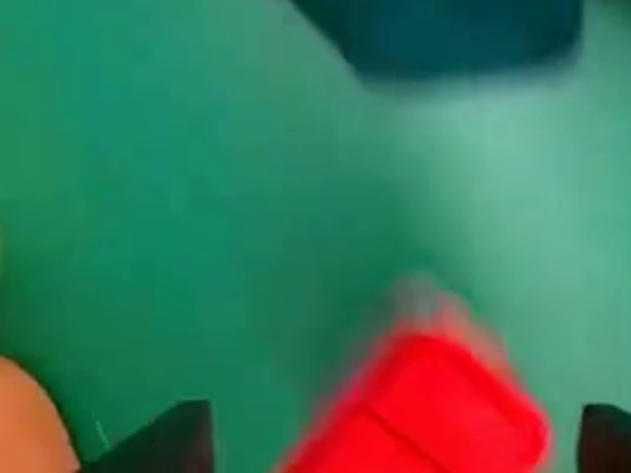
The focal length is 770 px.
If you measured from the camera, would the point at x=408, y=467 or the spot at pixel x=57, y=135 be closer? Answer in a sentence.

Measured from the camera, the closer of the point at x=408, y=467 and the spot at pixel x=57, y=135 is the point at x=408, y=467.

How far off is the spot at pixel x=302, y=370 from whoever took this picture in centimetres? Answer in a sentence.

Looking through the camera, the spot at pixel x=302, y=370 is about 27.0 centimeters away.

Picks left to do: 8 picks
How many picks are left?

8 picks

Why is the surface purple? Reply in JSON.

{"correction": "The surface isn't purple; it is green."}

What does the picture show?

A blurry close-up of a green surface with a bright red object, a dark teal object and a rounded orange object at its edges, along with dark gripper tips at the bottom.

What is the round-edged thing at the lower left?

It is a smooth orange object, only partly in view, and I can't tell exactly what it is.

Depth of the spot at pixel x=474, y=1 from the viewer in centimetres? Answer in a sentence.

The camera's distance to the spot at pixel x=474, y=1 comes out to 23.8 centimeters.

